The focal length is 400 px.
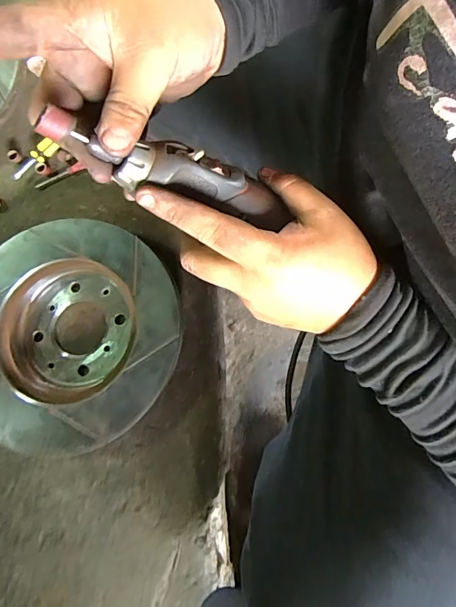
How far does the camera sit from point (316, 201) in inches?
9.02

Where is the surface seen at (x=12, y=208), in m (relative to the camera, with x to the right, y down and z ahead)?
(-0.285, -0.144, 0.549)

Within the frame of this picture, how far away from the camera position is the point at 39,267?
498 millimetres

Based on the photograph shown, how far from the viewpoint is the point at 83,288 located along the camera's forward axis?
0.54 meters

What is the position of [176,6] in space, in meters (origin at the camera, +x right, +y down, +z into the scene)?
(-0.025, -0.144, 0.164)

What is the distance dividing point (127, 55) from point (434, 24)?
5.27 inches

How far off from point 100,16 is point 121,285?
1.174 ft

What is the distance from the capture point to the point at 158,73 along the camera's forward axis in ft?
0.56

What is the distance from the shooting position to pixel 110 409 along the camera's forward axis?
49.7 cm

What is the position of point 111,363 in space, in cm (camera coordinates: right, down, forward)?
(-13.7, 5.3, 53.5)

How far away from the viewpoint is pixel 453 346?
0.761 ft

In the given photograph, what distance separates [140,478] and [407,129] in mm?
493

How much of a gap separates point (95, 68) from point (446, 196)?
0.592 ft

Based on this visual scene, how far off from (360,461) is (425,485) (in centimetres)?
4.1

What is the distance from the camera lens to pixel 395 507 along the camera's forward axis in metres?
0.28

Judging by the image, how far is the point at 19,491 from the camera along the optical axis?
1.810 ft

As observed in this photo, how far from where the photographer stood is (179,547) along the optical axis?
1.778 ft
